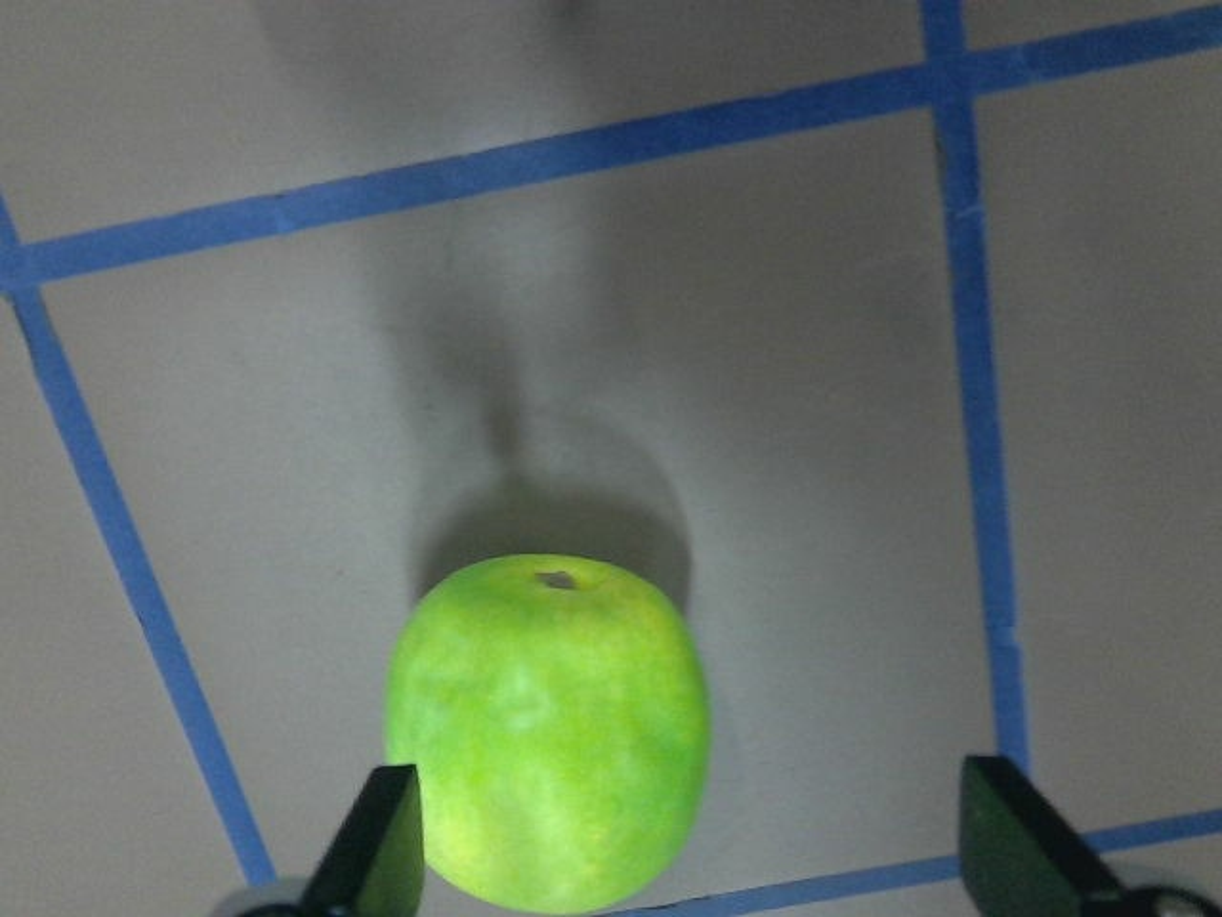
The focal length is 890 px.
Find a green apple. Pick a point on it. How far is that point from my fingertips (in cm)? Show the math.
Where the fingertips would meet: pixel (684, 779), depth ≈ 16.0 cm
Green apple: pixel (548, 702), depth ≈ 19.6 cm
Forward = object depth − fingertip depth = 19.6 − 16.0 = 3.6 cm
Right of the fingertips ≈ -2.7 cm
Down from the fingertips ≈ -0.4 cm
Total distance = √(forward² + right² + down²) = √(3.6² + (-2.7)² + (-0.4)²) = 4.5 cm
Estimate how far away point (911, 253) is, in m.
0.221
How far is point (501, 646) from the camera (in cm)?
20.1
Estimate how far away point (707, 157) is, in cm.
21.3
